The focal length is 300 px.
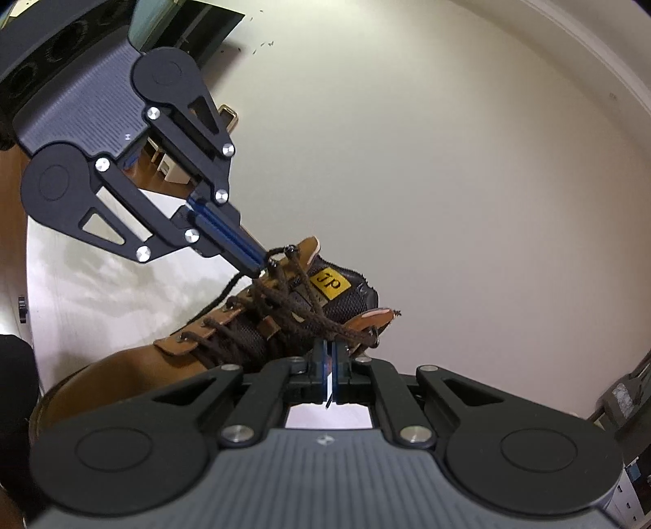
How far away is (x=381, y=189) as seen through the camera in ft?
5.843

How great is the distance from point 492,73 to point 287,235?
1.809m

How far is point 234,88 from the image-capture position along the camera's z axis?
2124 millimetres

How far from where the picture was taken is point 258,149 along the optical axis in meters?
2.093

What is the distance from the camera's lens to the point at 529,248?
1.469m

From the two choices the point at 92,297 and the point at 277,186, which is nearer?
the point at 92,297

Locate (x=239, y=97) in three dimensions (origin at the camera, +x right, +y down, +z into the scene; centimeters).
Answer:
(-75.1, -149.8, 211.2)

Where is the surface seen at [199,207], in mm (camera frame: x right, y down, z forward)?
(-87, -46, 184)

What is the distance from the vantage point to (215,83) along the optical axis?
7.219ft

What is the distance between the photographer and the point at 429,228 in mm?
1700

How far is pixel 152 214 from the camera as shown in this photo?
16.0cm

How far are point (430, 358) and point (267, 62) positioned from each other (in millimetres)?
2561

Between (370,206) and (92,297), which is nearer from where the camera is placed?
(92,297)

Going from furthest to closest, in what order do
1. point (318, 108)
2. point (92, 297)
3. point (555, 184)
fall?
point (318, 108), point (555, 184), point (92, 297)

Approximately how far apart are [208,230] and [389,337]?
70.93 inches

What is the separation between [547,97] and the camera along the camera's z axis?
1.250 m

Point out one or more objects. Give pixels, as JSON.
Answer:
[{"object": "tan leather boot", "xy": [122, 366]}, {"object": "yellow tongue label", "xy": [330, 282]}, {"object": "white table", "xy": [102, 285]}]

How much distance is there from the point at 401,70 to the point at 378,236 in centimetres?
114.8
